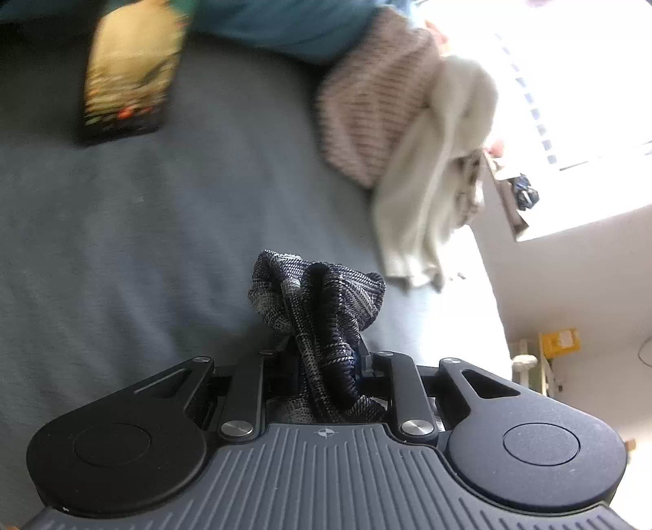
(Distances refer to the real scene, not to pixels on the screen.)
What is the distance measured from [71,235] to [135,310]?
0.063m

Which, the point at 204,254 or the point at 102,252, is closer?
the point at 102,252

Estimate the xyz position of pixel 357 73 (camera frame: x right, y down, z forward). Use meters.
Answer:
(0.040, -0.250, 0.335)

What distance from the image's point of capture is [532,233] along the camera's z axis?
4.852ft

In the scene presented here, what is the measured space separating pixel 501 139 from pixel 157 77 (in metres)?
2.032

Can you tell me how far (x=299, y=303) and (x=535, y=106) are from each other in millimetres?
2405

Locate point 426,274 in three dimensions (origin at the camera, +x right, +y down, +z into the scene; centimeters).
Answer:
(16.8, 1.3, 49.5)

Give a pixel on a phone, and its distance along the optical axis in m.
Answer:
(126,77), 0.135 m

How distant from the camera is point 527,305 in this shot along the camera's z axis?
5.460 ft

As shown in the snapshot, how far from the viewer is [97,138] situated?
150 millimetres

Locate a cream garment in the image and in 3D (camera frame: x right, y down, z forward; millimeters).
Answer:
[431, 171], at (148, -134, 396)

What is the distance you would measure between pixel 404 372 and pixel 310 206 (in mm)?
249

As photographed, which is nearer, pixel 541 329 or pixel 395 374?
pixel 395 374

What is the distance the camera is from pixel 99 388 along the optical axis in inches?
4.98

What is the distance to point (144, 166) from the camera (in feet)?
0.601

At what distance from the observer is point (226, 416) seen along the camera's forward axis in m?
0.063

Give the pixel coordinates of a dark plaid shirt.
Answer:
(318, 294)

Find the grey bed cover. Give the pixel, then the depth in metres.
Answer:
(122, 244), 0.160 metres

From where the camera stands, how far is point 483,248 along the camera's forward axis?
1640 mm

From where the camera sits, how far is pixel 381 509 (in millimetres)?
37
